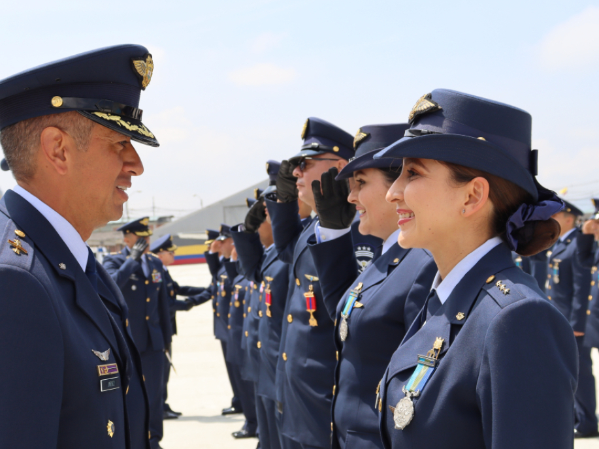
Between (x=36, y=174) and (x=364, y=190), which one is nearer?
(x=36, y=174)

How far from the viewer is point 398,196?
1.93m

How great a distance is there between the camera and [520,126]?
1.79 m

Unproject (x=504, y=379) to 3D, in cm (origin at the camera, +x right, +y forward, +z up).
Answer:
(48, 140, -36)

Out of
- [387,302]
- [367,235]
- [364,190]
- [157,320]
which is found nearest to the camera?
[387,302]

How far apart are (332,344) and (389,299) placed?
0.88m

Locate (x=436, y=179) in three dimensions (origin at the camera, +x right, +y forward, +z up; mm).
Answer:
(402, 1791, 134)

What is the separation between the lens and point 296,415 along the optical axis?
3161mm

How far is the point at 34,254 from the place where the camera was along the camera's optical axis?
143cm

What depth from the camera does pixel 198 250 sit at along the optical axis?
50.2 m

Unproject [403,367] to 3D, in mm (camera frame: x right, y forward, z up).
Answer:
(307, 1779, -422)

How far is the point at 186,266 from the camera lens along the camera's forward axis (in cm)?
4442

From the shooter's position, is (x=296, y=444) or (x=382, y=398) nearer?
(x=382, y=398)

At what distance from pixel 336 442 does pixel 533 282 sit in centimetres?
119

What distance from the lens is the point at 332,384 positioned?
307cm

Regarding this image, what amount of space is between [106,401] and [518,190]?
128 cm

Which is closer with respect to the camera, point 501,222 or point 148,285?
point 501,222

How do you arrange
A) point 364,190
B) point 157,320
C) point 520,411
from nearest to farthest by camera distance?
point 520,411 → point 364,190 → point 157,320

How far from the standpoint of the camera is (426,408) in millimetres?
1610

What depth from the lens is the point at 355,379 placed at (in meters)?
2.40

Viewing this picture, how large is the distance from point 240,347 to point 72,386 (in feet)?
19.2

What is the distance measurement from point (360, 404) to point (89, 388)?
1.24 meters

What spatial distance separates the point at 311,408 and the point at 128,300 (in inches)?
172
